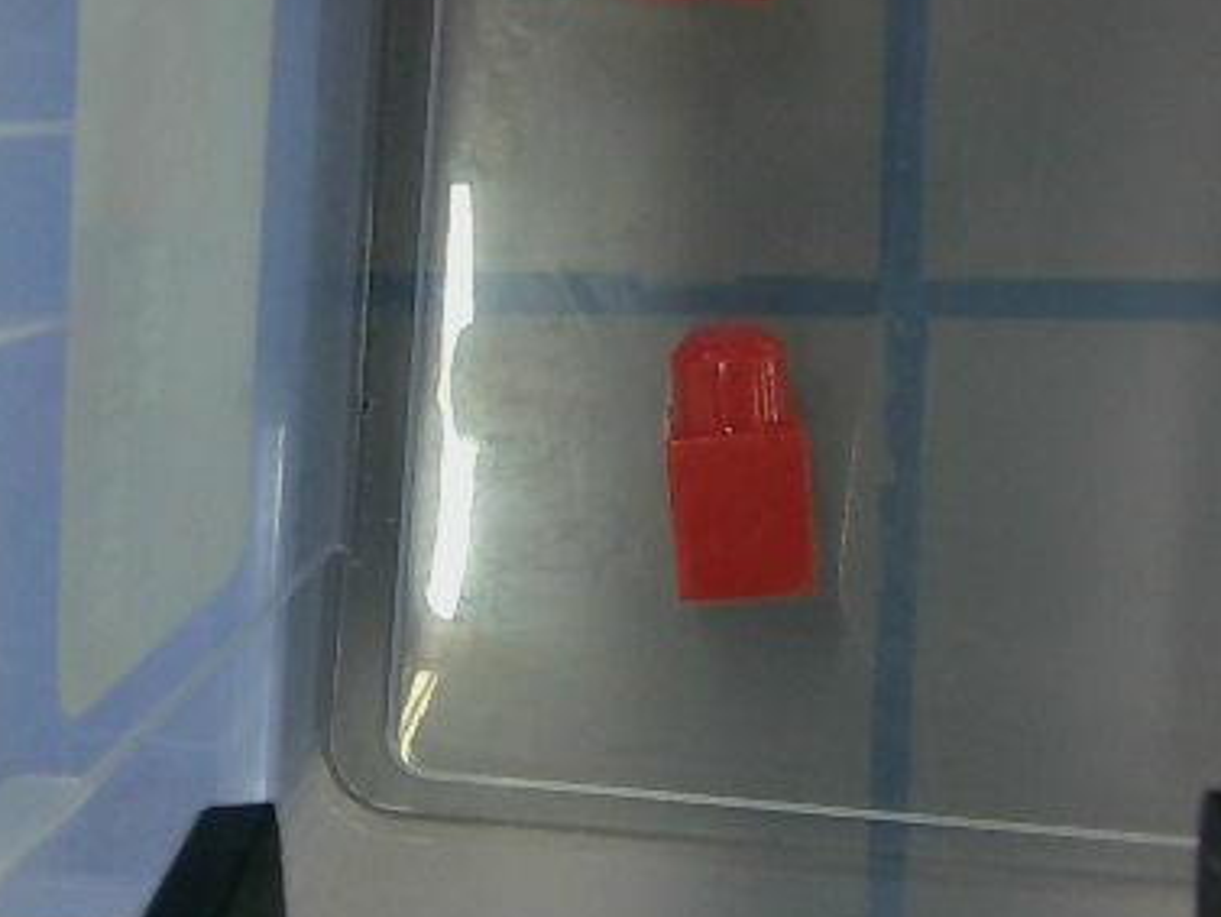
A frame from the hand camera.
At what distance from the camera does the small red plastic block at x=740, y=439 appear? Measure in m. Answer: 0.33
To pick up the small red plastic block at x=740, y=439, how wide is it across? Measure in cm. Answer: 3
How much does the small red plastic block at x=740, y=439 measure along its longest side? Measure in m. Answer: 0.06
